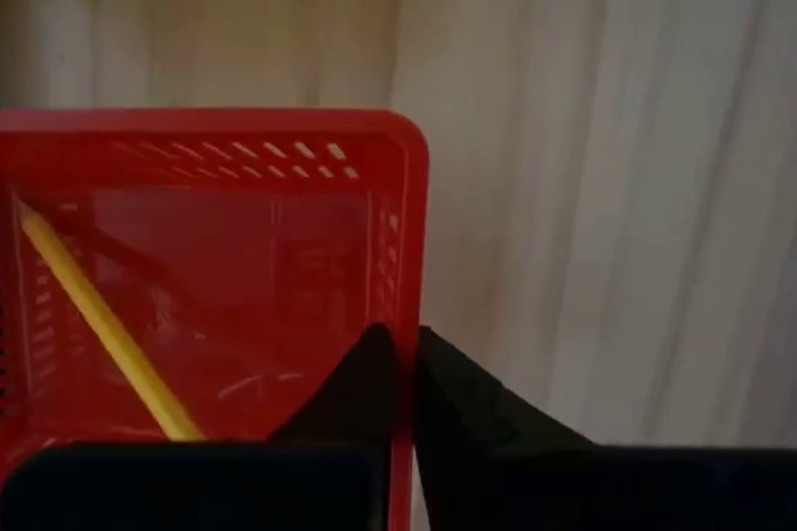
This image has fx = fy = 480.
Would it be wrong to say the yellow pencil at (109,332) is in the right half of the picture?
Yes
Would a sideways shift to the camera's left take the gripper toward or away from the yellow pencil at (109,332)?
Toward
